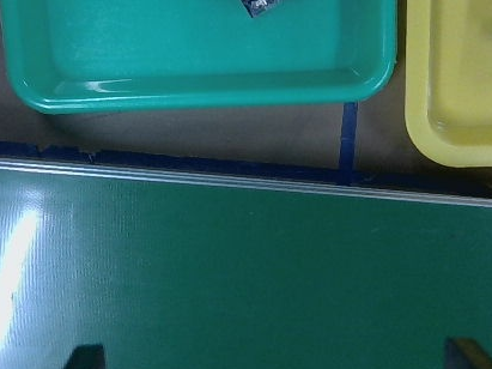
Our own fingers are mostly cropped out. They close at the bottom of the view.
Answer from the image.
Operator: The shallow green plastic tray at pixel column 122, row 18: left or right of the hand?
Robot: left
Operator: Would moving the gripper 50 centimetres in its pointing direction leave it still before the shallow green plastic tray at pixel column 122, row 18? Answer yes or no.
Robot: no
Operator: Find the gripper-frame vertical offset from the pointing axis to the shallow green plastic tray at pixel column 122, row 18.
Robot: up by 12.4 centimetres
